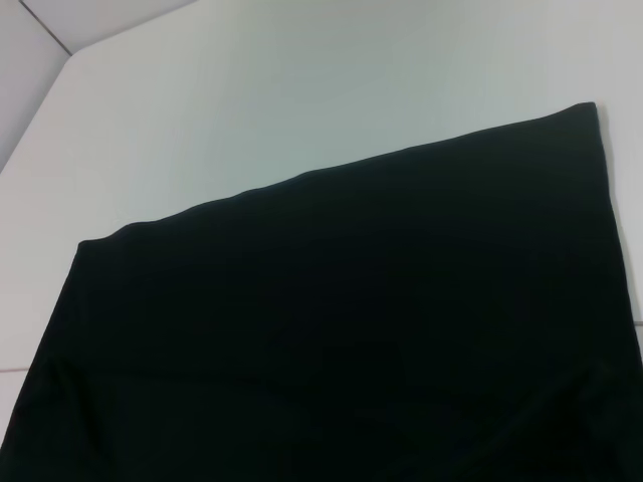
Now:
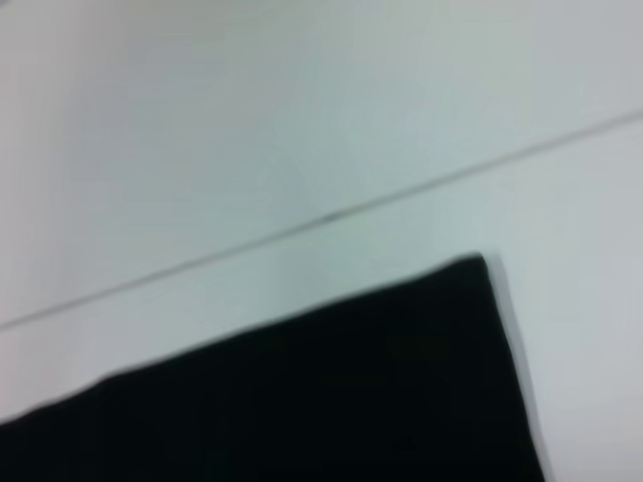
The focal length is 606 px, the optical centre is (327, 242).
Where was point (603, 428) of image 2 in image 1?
out of view
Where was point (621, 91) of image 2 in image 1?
out of view
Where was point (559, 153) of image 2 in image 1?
out of view
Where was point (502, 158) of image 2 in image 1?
out of view
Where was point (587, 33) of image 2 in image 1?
out of view
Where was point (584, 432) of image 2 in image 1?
out of view
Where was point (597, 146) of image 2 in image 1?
out of view
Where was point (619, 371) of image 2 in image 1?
out of view
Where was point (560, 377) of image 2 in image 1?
out of view
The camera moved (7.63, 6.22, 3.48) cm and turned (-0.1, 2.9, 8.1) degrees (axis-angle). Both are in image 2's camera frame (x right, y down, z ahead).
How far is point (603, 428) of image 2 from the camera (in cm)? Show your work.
Match in image 1: out of view, so can't triangulate
Depth by eye ~ 23.1 cm
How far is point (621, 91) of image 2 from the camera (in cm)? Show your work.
Match in image 1: out of view, so can't triangulate
Depth by eye ~ 29.8 cm
